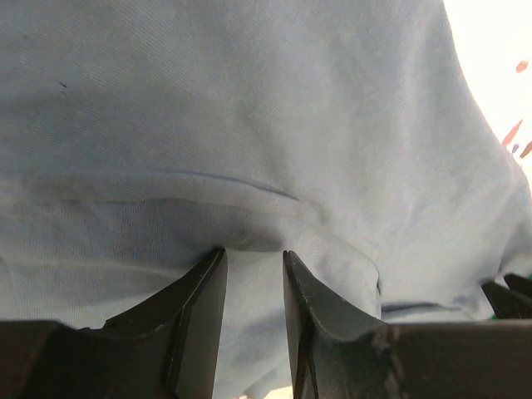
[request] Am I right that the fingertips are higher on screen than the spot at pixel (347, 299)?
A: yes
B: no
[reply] A: yes
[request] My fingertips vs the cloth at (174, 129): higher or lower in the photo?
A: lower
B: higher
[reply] A: lower
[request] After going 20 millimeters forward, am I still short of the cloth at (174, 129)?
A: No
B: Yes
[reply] A: No
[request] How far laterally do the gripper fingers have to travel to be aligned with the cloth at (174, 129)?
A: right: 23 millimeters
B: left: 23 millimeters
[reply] B: left: 23 millimeters
